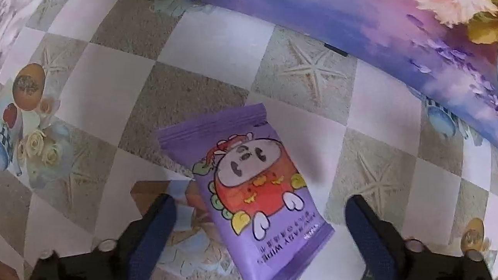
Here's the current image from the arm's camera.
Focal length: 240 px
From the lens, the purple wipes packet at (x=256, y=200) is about 10 centimeters away.
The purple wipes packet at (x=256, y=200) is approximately 5 centimeters in width.
